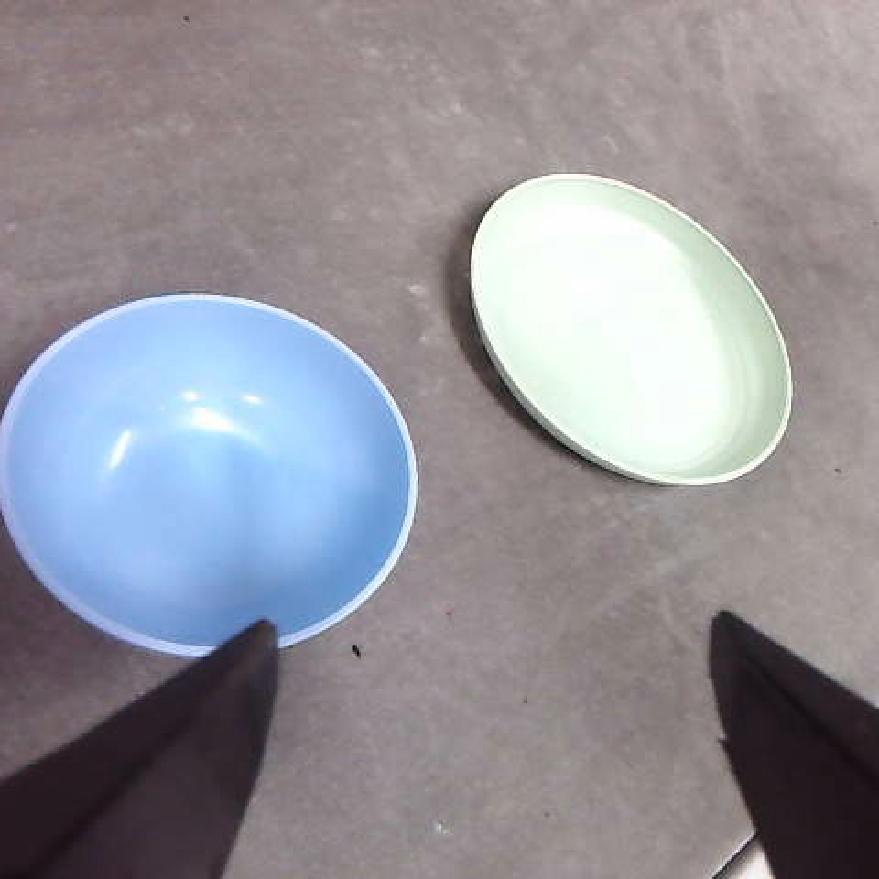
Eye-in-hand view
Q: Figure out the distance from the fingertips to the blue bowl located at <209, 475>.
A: roughly 23.4 centimetres
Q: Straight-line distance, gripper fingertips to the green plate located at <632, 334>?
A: roughly 37.3 centimetres
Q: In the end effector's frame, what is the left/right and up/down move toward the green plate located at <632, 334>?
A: 7.7 centimetres to the right, 3.9 centimetres down
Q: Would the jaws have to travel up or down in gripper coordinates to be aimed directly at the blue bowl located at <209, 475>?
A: down
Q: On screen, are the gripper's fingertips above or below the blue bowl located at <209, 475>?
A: below
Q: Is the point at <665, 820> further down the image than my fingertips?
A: yes
